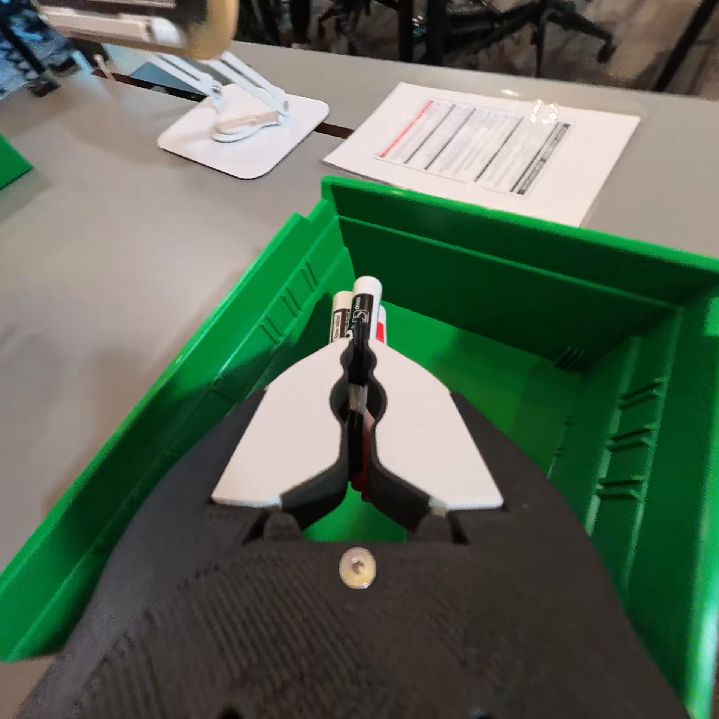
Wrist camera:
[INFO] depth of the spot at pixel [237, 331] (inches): 6.9
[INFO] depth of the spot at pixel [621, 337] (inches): 6.8
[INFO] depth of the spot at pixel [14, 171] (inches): 18.4
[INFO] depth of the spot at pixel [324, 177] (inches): 7.6
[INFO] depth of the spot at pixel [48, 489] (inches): 9.7
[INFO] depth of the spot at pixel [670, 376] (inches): 5.2
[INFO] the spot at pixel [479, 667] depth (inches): 1.6
